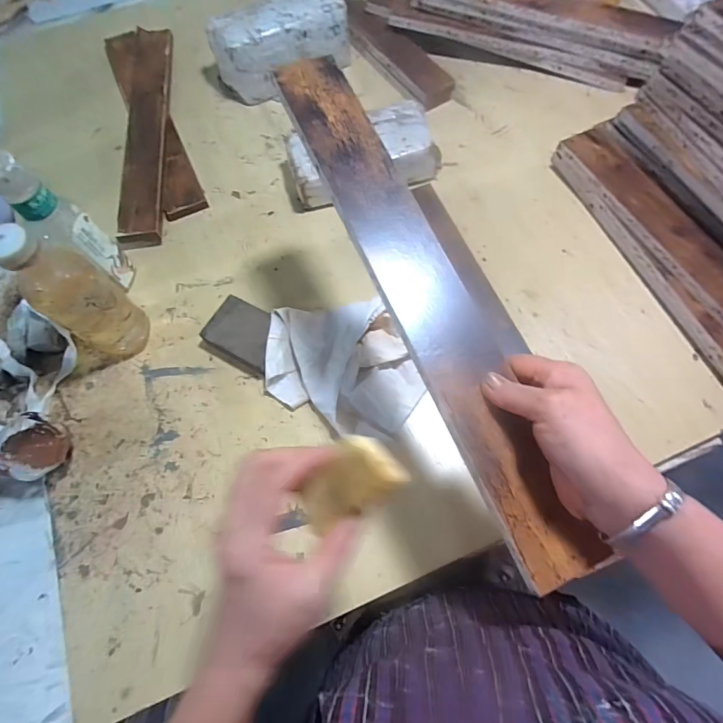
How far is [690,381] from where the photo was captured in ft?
1.679

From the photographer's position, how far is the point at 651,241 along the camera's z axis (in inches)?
21.37

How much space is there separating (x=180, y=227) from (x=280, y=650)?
0.593 metres

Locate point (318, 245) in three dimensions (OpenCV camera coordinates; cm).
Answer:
(-6.2, -16.9, 61.7)

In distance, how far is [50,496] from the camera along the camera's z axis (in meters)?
0.490

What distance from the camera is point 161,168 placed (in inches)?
25.54

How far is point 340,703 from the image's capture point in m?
0.245

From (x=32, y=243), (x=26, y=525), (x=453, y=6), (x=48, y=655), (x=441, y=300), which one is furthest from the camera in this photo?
(x=453, y=6)

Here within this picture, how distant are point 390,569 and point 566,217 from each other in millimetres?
531

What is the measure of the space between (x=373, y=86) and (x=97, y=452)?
28.69 inches

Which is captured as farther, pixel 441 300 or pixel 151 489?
pixel 151 489

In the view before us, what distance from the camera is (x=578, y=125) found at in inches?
27.09

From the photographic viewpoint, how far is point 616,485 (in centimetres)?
24.0

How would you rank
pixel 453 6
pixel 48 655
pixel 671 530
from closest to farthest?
pixel 671 530, pixel 48 655, pixel 453 6

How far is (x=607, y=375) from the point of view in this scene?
20.45 inches

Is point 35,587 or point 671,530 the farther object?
point 35,587

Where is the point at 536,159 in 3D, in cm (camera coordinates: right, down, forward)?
(27.3, -31.6, 66.5)

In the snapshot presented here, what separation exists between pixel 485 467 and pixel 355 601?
240 mm

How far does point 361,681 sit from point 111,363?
47.9cm

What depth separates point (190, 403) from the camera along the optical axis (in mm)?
529

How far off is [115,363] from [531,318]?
548 millimetres

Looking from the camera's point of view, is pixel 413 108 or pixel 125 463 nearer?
pixel 125 463

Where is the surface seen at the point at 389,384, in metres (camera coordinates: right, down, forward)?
(0.034, 0.027, 0.504)
